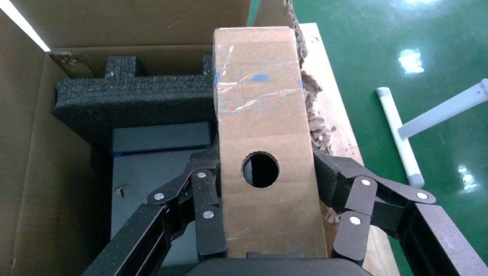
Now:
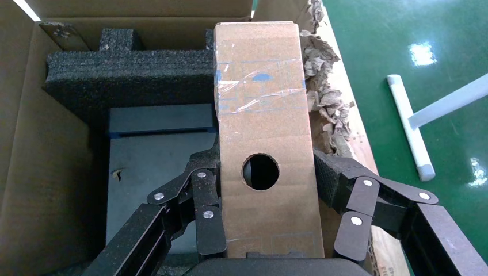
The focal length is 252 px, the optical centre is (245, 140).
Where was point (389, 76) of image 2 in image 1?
[378, 89]
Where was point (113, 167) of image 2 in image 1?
[116, 184]
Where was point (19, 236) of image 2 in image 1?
[31, 252]
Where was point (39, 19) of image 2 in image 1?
[49, 49]
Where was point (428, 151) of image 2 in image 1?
[417, 161]
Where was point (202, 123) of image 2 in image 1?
[200, 141]
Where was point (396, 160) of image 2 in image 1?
[387, 170]
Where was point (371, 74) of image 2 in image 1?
[361, 87]
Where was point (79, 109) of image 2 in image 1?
[84, 130]
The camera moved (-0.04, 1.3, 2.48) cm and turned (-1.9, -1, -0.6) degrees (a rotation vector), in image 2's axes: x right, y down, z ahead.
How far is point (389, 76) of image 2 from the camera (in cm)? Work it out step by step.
Match in image 1: (378, 89)
Lens distortion: small
Corrected for the turn = (378, 89) rotated by (1.9, 1, 0.6) degrees = (385, 81)
Shift in y = 81 - 76 = 5 px, too small to triangulate
Depth by eye: about 102.1 cm
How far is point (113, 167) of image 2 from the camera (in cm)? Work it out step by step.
Match in image 1: (116, 184)
Lens distortion: small
Corrected for the turn = (116, 184) rotated by (1.9, 1, 0.6) degrees = (122, 174)
Shift in x = 122 - 113 = 9 px, too small to triangulate
Depth by eye: about 34.4 cm
